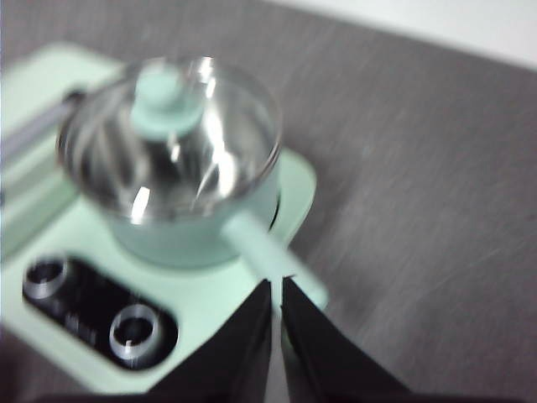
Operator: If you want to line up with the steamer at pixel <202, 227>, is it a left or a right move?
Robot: Confirmed: left.
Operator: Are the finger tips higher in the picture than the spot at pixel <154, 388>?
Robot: Yes.
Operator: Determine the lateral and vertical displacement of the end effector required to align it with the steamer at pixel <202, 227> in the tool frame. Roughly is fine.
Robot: It's 5 cm left and 4 cm down in the gripper's frame.
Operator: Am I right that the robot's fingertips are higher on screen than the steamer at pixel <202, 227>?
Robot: No.
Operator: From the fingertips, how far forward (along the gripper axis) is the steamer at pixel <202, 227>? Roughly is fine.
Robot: About 12 cm.
